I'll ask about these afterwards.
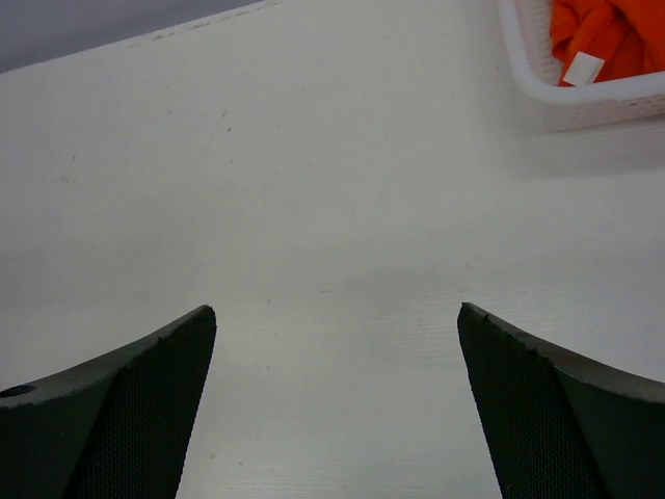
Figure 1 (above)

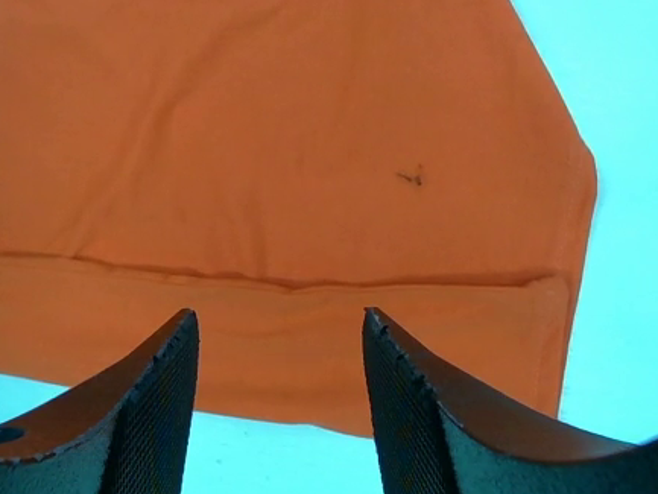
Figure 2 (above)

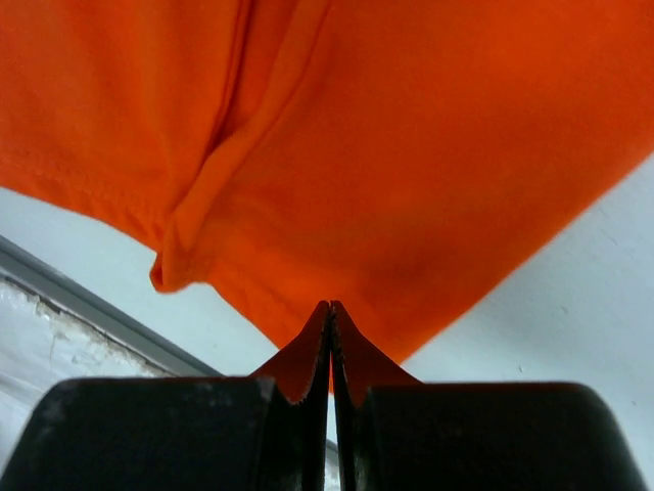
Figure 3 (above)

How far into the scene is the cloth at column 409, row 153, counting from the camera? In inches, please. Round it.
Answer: 5
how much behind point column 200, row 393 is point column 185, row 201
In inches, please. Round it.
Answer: 5
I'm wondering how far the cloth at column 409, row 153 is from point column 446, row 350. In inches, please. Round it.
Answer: 4
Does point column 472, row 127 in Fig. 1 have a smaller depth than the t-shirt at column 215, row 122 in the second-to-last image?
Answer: Nope.
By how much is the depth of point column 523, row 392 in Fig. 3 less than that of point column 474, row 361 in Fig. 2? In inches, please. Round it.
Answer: 13
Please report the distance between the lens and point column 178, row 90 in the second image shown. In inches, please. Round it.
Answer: 14
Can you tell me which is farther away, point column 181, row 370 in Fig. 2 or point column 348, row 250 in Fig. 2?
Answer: point column 348, row 250 in Fig. 2
